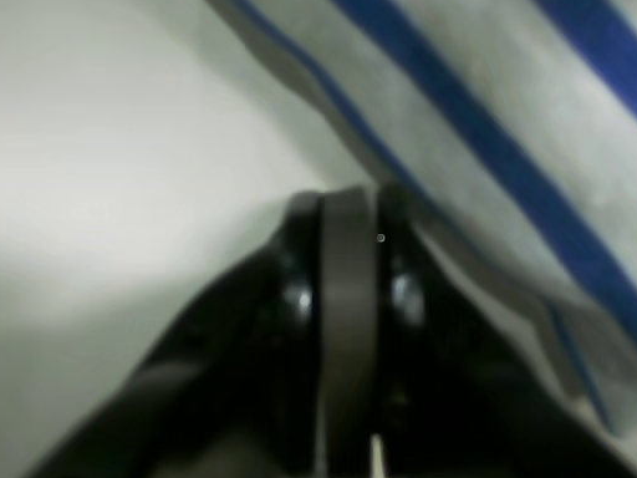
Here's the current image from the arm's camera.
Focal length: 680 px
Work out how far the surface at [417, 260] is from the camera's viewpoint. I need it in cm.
Somewhere near 10 centimeters.
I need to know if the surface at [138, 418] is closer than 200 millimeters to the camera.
Yes.
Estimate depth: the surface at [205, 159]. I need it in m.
0.11 meters or so.
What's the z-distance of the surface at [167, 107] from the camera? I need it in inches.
4 inches, roughly.
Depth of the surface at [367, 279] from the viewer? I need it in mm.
I'd say 94 millimeters.
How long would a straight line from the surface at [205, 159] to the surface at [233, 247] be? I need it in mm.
roughly 16 millimeters
